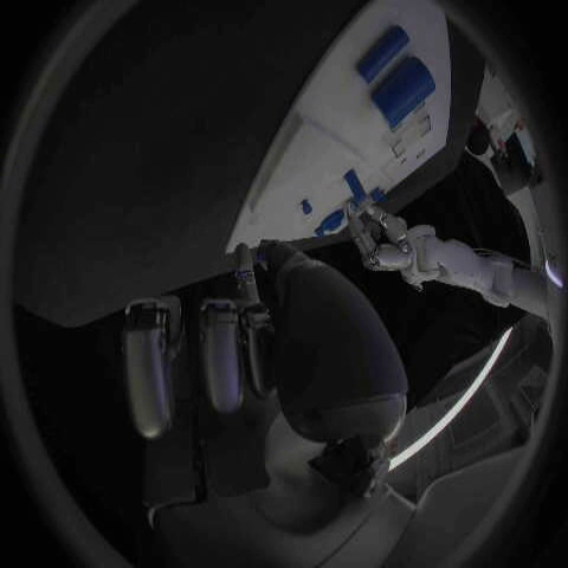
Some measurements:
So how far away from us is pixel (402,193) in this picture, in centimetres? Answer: 42.0 cm
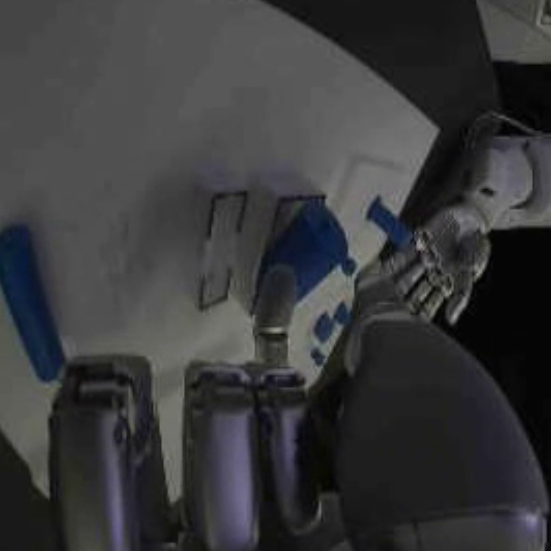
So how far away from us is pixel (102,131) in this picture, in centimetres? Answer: 8.8 cm
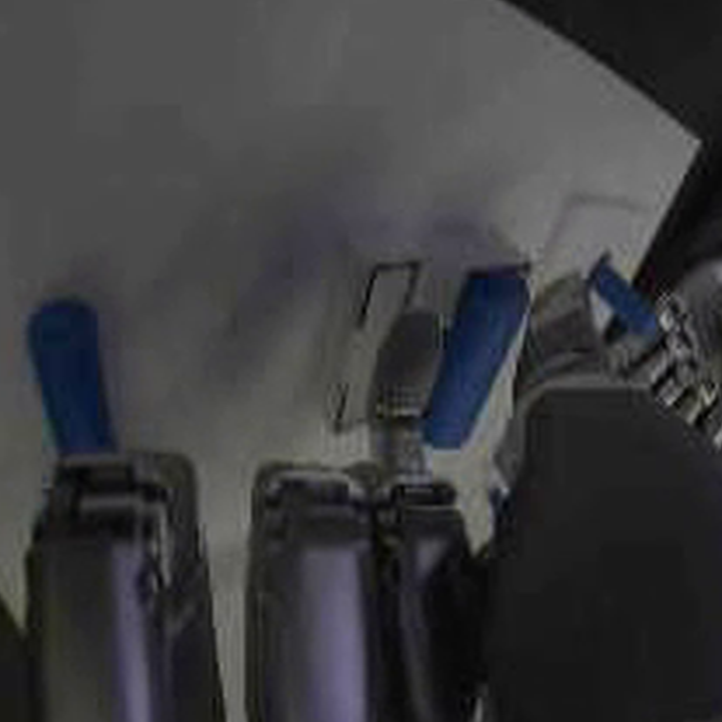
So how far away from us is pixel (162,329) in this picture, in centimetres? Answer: 12.4 cm
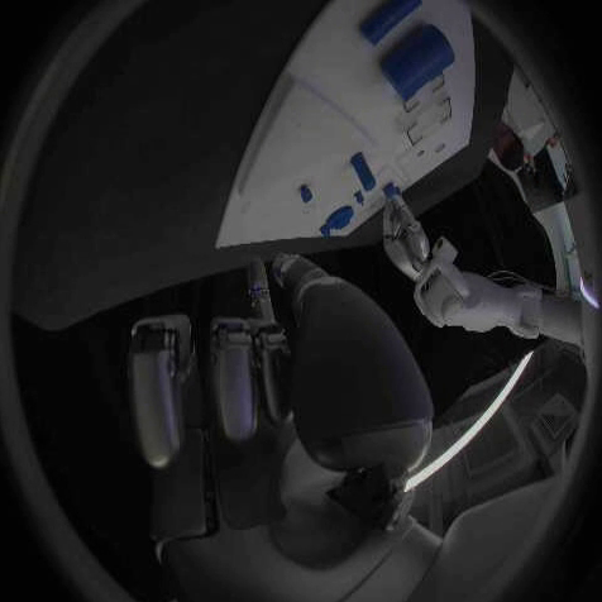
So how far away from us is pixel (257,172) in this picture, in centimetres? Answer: 13.6 cm
